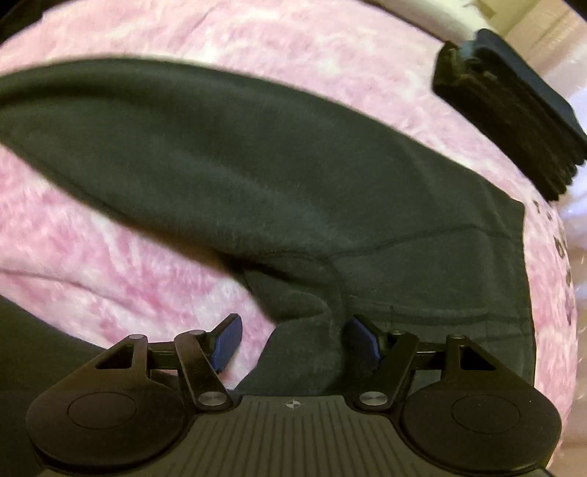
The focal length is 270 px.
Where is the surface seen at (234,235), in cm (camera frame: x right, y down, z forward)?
(-2.9, -0.5, 13.2)

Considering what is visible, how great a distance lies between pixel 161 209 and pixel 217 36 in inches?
9.30

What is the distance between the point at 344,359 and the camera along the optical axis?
127mm

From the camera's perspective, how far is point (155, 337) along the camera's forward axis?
124 millimetres

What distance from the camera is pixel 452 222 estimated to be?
183 mm

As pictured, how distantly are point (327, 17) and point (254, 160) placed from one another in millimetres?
355

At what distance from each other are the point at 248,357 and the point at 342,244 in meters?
0.081

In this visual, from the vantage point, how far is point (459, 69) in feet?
1.010

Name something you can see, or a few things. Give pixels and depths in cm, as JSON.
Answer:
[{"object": "trousers", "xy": [257, 165], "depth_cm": 15.3}]

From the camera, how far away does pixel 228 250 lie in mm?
134

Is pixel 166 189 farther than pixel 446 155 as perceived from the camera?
No

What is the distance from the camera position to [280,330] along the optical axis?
0.129 meters

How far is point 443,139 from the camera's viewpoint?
0.846 ft

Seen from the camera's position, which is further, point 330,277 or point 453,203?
point 453,203

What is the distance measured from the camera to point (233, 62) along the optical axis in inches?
8.49

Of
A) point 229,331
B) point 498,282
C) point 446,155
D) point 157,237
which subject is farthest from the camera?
point 446,155

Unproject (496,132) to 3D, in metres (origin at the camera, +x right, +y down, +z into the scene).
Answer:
(0.342, -0.189, 0.322)

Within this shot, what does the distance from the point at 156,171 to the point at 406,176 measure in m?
0.170
